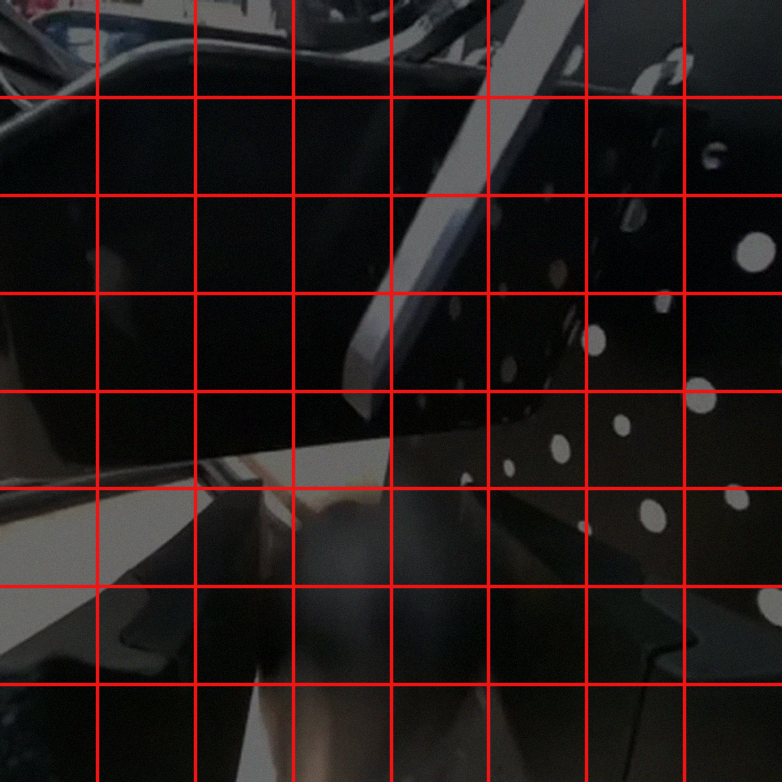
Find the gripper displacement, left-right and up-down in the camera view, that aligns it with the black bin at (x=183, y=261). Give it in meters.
left 0.024 and up 0.042
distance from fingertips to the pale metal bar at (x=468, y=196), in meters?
0.051
